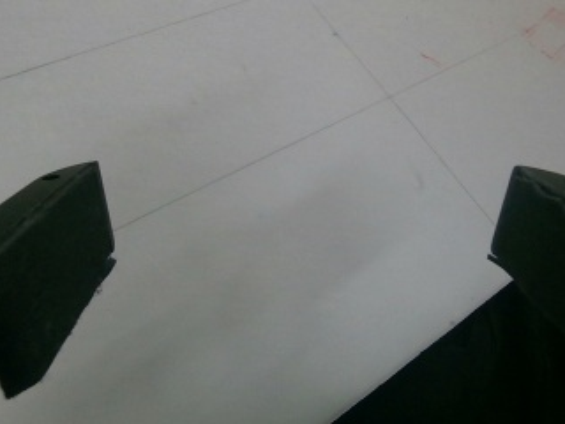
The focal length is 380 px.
(1) I'm wondering how far the spot at [458, 101] is from the spot at [338, 43]. I need it in millimetres. Return JSON.
Solution: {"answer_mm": 75}
(2) Find the distance between the spot at [421, 196] and the camera. I need it in millimetres. Return JSON.
Solution: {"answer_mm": 186}
(3) How far apart are the spot at [384, 184] and the spot at [163, 260] in real space, point to point? I need it in millimetres. Return JSON.
Solution: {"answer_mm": 107}
